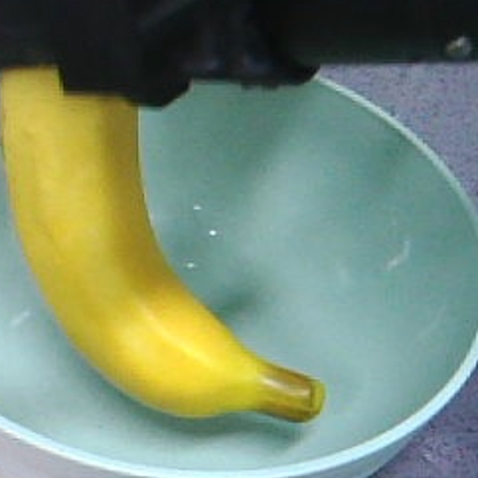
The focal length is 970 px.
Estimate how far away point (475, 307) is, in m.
0.294
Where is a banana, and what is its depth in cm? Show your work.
Position in the image: (117, 299)
Edge pixels: (0, 71), (229, 412)
Apparent size = √((229 - 0)² + (412 - 71)²) = 411 px
Real size ≈ 12.3 cm
Depth = focal length · real size / apparent size = 970 · 12.3 / 411 = 29.0 cm
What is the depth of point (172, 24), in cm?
19.3
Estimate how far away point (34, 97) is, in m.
0.267
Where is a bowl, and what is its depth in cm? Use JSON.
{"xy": [307, 216], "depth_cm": 37.2}
